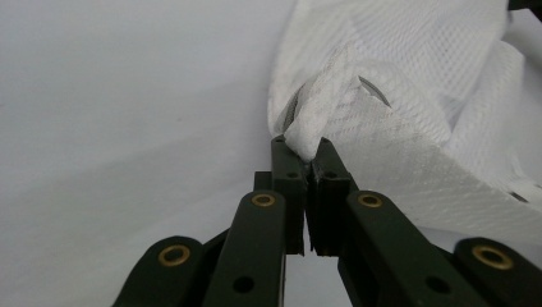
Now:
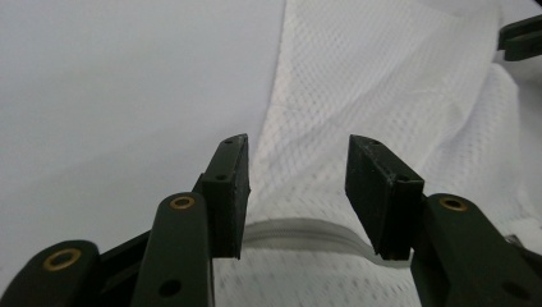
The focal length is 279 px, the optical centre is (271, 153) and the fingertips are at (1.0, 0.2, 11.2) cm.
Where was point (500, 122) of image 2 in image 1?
[507, 82]
